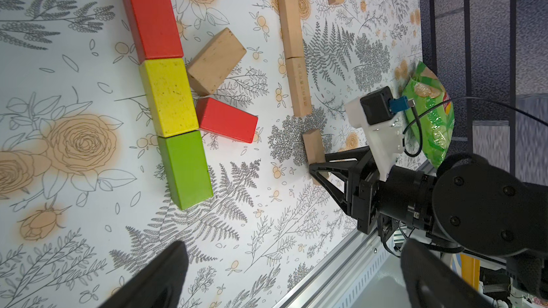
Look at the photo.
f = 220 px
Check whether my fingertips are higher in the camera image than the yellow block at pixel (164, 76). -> No.
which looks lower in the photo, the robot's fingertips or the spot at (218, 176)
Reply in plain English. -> The robot's fingertips are lower in the photo.
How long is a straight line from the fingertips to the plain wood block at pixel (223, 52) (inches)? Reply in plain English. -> Estimated at 7.0 inches.
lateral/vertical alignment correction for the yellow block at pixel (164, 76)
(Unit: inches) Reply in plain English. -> It needs 4.1 inches left and 1.6 inches up.
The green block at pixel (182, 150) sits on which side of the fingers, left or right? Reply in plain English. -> Left, as far as I can tell.
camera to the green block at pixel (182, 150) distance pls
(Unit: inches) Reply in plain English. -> Depth: 7.4 inches.
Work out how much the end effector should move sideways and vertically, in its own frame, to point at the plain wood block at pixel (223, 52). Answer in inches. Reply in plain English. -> It's 2.6 inches left and 2.0 inches up.
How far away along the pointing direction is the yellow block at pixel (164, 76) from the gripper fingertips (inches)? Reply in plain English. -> About 4.5 inches, forward only.
